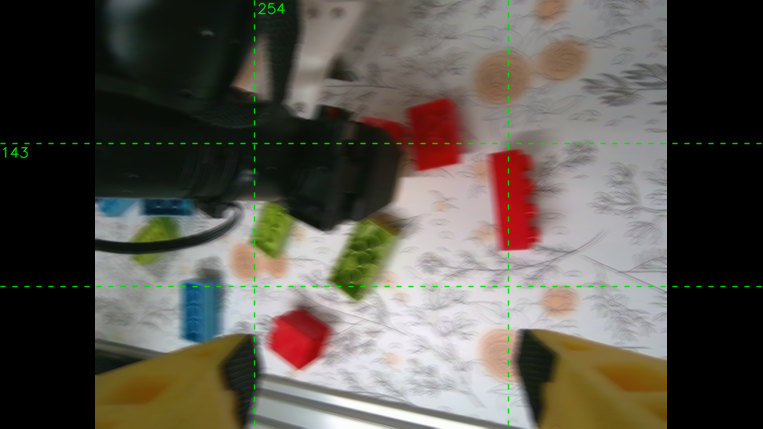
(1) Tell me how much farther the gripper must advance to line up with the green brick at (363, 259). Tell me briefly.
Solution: 6.9 inches.
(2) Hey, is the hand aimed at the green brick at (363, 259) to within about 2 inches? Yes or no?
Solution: No.
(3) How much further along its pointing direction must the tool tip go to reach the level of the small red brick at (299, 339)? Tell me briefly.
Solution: 6.0 inches or so.
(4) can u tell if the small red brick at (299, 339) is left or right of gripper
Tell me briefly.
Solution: The answer is left.
